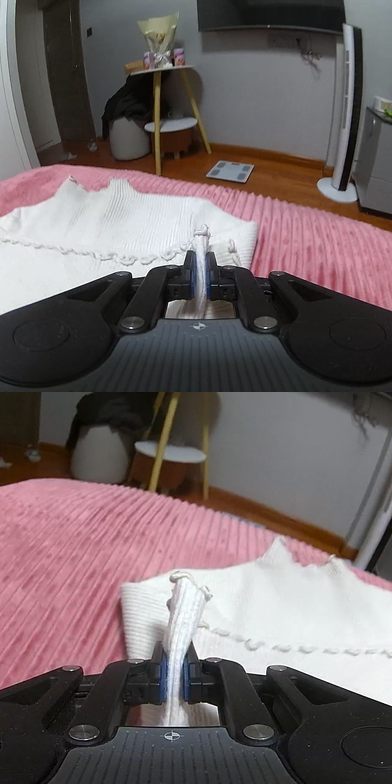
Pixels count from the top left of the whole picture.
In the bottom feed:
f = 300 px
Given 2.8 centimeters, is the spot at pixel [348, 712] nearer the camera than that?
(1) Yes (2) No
(2)

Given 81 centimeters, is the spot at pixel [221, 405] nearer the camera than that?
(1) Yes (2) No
(2)

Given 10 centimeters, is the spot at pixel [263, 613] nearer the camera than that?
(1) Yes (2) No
(2)

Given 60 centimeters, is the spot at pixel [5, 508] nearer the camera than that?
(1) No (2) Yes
(2)

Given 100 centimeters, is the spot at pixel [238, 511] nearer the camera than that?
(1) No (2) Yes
(1)

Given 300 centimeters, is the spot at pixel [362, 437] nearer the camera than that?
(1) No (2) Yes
(2)

